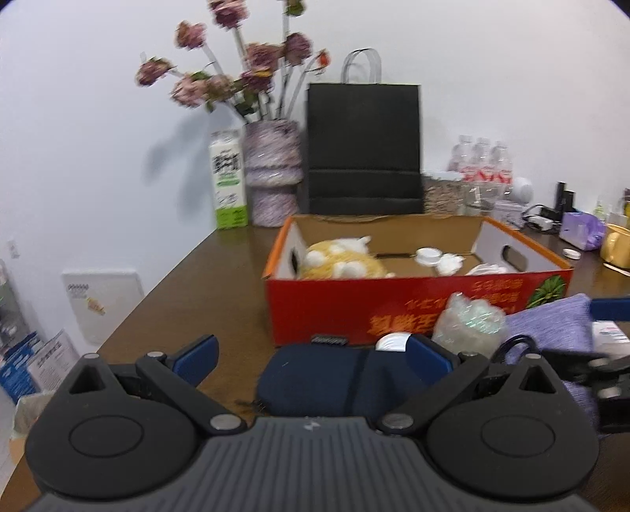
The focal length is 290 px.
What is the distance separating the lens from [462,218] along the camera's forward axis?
448 mm

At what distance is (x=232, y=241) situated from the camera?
597 mm

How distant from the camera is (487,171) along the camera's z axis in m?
0.671

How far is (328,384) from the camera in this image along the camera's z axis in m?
0.184

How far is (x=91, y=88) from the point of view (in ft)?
2.063

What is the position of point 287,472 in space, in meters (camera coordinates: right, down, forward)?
(-0.005, 0.039, 0.045)

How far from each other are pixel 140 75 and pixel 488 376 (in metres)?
0.715

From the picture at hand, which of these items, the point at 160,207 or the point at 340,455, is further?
the point at 160,207

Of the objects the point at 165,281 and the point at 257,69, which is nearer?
the point at 165,281

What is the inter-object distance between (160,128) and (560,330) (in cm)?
94.0

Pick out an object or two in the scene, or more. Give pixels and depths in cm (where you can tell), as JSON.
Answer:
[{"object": "dark blue pouch", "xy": [327, 381], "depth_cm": 18.6}, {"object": "milk carton", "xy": [227, 182], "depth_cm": 65.7}, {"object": "white lid", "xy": [429, 256], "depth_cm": 42.8}, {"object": "white disc", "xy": [393, 343]}, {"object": "yellow mug", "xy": [616, 248]}, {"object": "yellow plush toy", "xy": [338, 262], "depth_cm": 33.5}]

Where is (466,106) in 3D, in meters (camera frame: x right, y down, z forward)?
(0.426, -0.435, 0.648)

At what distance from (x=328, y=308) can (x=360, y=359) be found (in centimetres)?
6.0

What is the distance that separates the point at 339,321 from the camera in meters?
0.255

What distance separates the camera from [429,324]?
25.6 cm

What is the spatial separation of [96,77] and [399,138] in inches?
37.80

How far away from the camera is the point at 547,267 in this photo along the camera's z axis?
0.278m

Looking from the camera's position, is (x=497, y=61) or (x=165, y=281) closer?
(x=165, y=281)
